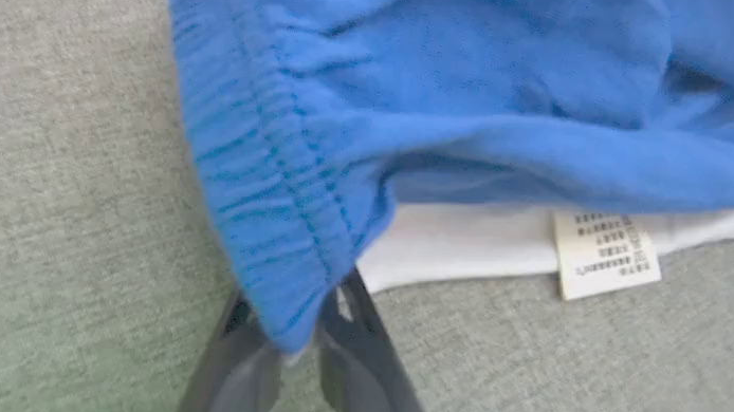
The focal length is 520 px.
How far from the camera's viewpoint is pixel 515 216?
15.6 cm

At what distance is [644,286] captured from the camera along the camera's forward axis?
171mm

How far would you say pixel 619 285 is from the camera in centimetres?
16.5

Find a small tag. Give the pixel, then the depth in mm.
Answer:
(603, 251), 165 mm

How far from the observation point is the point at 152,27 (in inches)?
5.15

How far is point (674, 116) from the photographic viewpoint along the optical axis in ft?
0.593

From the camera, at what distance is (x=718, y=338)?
17.3cm

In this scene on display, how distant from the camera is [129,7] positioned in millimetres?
131

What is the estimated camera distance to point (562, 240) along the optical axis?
0.526 feet

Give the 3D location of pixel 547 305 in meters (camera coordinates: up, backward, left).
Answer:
(-0.028, -0.154, -0.050)
